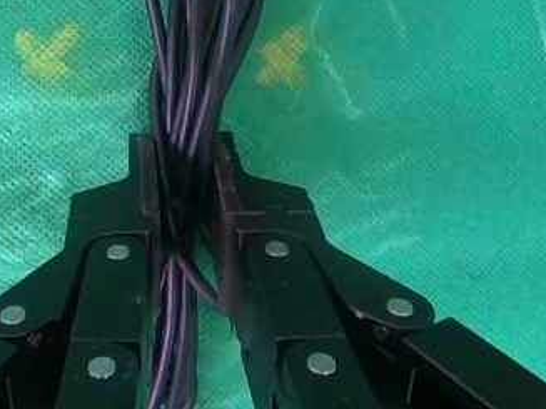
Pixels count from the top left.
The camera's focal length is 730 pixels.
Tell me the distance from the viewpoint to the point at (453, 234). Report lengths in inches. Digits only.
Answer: 7.9
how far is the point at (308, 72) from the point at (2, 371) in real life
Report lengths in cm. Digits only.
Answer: 11.3
